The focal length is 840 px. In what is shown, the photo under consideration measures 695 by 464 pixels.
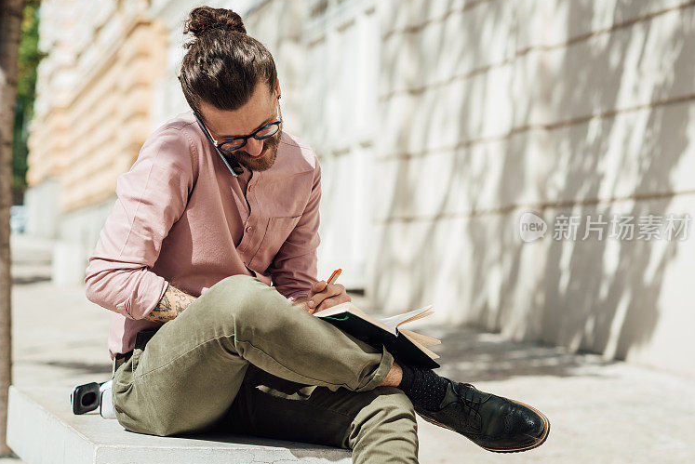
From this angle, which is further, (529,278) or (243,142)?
(529,278)

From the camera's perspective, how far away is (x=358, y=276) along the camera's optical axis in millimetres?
10886

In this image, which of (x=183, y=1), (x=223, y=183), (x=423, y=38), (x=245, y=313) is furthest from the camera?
(x=183, y=1)

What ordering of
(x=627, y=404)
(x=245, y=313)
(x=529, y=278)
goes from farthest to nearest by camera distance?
(x=529, y=278) > (x=627, y=404) > (x=245, y=313)

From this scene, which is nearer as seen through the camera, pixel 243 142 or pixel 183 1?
pixel 243 142

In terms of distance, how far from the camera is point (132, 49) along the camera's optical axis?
806 inches

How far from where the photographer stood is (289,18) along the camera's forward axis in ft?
41.7

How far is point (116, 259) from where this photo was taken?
2.53m

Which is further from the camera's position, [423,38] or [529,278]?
[423,38]

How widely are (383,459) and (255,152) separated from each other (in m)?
1.04

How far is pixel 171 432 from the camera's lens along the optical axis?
8.41 ft

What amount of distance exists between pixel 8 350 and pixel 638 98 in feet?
15.9

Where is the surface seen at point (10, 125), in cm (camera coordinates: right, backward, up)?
(-170, -426, 54)

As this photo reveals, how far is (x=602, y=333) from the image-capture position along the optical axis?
22.2ft

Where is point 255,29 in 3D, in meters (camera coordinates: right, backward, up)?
(-1.53, -13.90, 3.36)

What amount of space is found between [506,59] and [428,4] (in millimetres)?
1612

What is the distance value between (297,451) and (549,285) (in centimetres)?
523

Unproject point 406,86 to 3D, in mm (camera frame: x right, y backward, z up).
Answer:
(665, -9501, 1646)

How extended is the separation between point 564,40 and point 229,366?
230 inches

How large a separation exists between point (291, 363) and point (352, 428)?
32 cm

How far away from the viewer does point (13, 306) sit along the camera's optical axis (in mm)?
10834

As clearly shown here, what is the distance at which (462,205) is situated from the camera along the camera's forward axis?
28.4ft

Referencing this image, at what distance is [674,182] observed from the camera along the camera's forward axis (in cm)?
611
